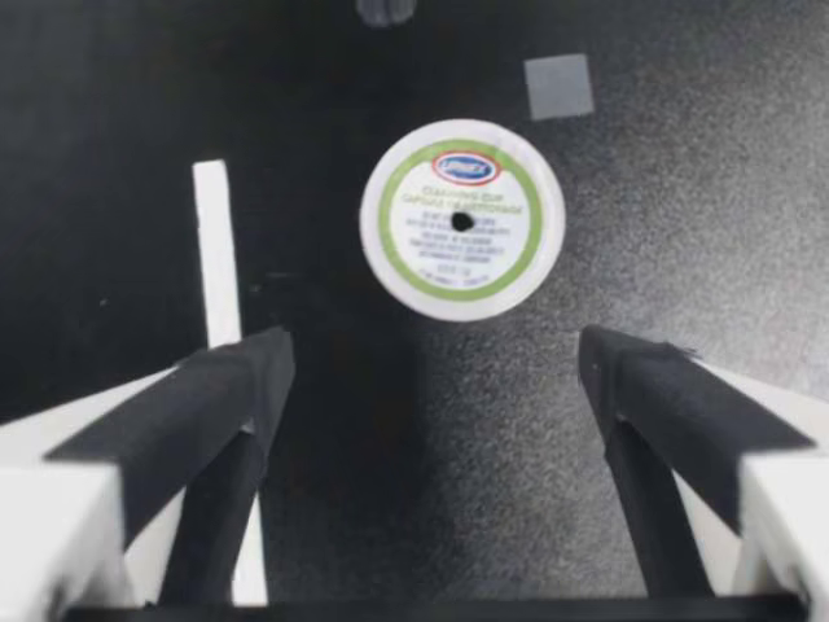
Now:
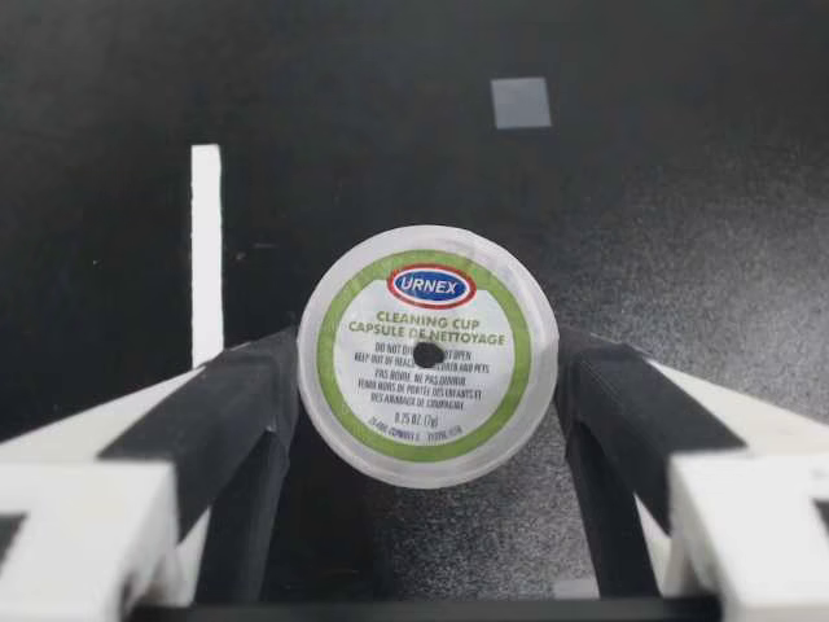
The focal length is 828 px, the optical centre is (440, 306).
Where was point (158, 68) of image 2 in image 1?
[148, 73]
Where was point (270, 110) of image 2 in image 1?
[275, 116]
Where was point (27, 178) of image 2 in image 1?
[23, 213]
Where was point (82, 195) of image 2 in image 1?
[82, 228]
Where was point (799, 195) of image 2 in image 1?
out of view
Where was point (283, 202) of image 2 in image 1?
[298, 224]
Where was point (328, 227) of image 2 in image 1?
[349, 250]
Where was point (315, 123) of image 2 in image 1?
[327, 128]
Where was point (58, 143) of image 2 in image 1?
[50, 170]
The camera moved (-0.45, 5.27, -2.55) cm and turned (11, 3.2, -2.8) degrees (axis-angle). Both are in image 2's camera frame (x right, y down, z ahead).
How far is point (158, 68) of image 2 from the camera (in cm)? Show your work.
Same point in image 1: (148, 73)
Lens distortion: small
Corrected for the turn = (148, 73) rotated by (-11, -3.2, 2.8) degrees = (114, 220)
Parallax in y = 220 - 68 = 152 px
Pixels from centre = 220 - 306 = -86 px
Depth = (focal length × move down - pixels from centre × move ahead) / parallax = (828 × 5.27 - (-86) × (-2.55)) / 152 = (4363.56 - 219.3) / 152 = 4144.26 / 152 = 27.3 cm
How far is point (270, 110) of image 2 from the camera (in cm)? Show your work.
Same point in image 1: (275, 116)
Lens distortion: small
Corrected for the turn = (275, 116) rotated by (-11, -3.2, 2.8) degrees = (237, 268)
Parallax in y = 268 - 110 = 158 px
Pixels from centre = 268 - 306 = -38 px
Depth = (focal length × move down - pixels from centre × move ahead) / parallax = (828 × 5.27 - (-38) × (-2.55)) / 158 = (4363.56 - 96.9) / 158 = 4266.66 / 158 = 27.0 cm
